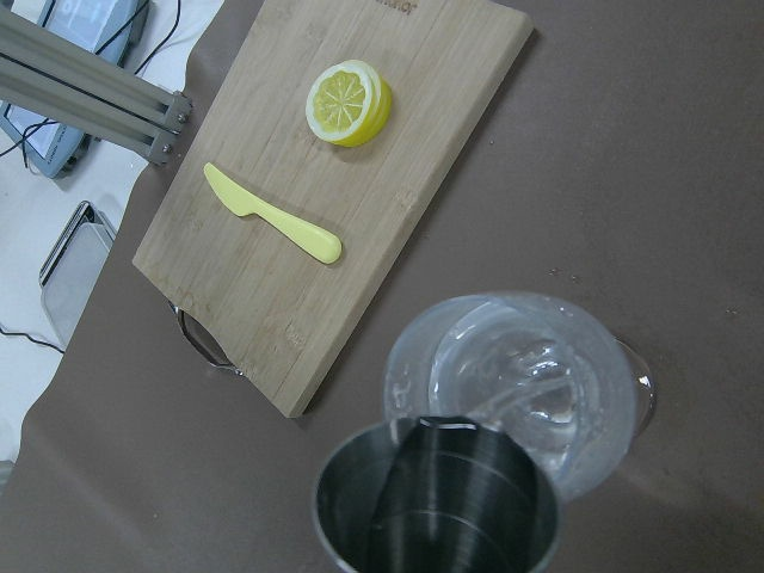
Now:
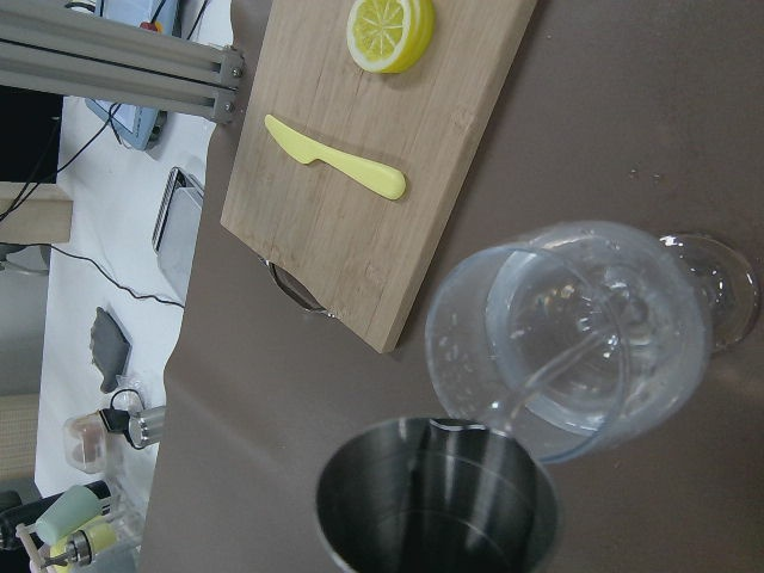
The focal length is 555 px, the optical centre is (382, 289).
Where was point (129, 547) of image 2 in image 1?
out of view
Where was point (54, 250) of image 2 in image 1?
out of view
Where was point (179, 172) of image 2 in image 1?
[89, 207]
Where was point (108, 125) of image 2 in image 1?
[18, 147]
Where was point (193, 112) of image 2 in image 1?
[128, 146]
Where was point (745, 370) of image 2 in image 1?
[639, 464]
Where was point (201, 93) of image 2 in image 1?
[140, 129]
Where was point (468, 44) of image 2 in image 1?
[419, 134]
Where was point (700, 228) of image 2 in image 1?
[608, 328]
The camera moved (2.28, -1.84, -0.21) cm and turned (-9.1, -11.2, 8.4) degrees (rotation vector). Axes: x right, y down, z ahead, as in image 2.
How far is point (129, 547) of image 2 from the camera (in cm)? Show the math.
In image 1: out of view, so can't triangulate
Estimated depth ≈ 88.3 cm
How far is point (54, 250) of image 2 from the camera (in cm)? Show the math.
In image 1: out of view, so can't triangulate
Estimated depth ≈ 119.0 cm
